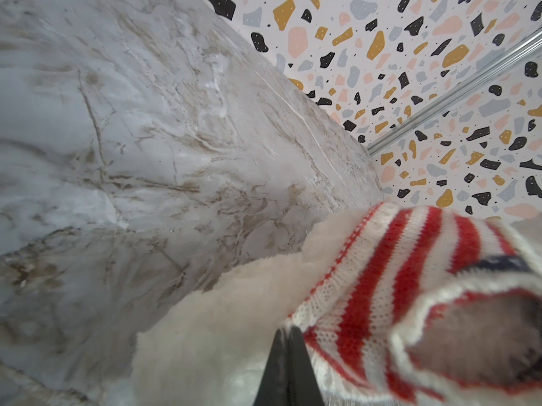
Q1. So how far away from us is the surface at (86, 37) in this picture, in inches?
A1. 9.5 in

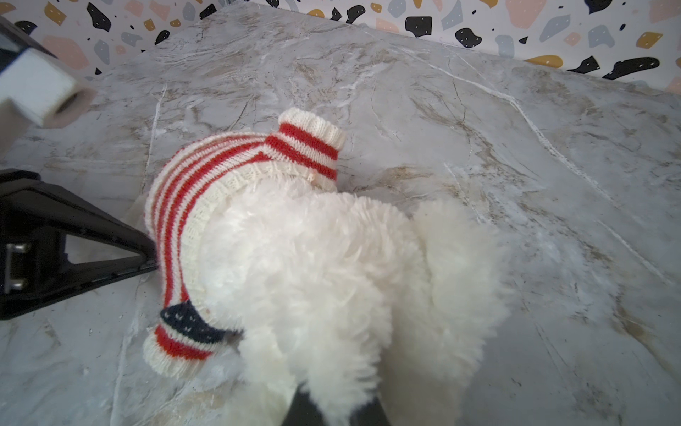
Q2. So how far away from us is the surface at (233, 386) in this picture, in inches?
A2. 7.5 in

